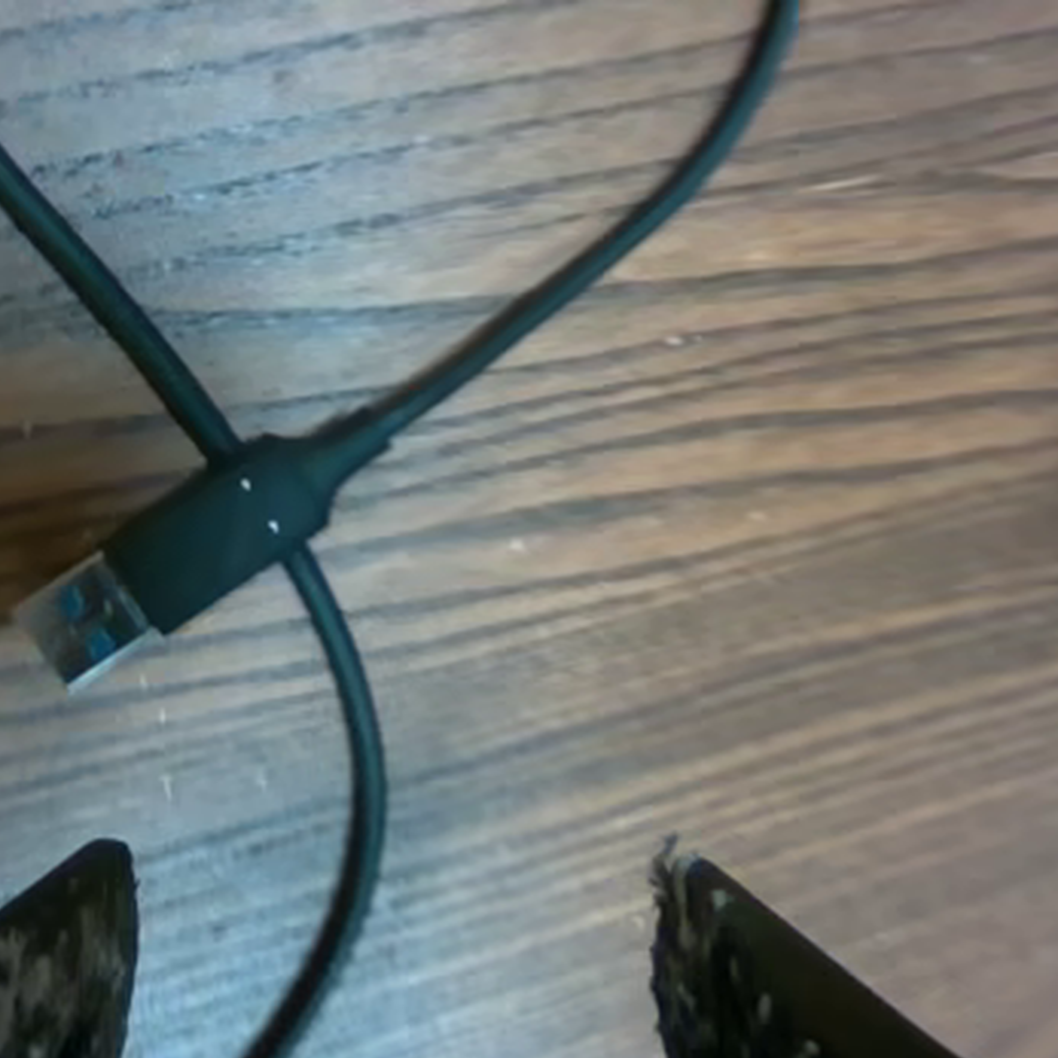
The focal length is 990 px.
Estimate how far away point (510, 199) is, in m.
0.135
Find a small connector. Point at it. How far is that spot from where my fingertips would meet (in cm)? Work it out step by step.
Where the fingertips would meet: at (402, 901), depth ≈ 9.5 cm
Small connector: at (80, 614), depth ≈ 11.7 cm
Ahead = object depth - fingertip depth = 11.7 - 9.5 = 2.2 cm
Right of the fingertips ≈ -3.8 cm
Down from the fingertips ≈ -2.6 cm
Total distance = sqrt(ahead^2 + right^2 + down^2) = sqrt(2.2^2 + (-3.8)^2 + (-2.6)^2) = 5.1 cm
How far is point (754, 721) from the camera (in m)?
0.162
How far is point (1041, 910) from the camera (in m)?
0.191
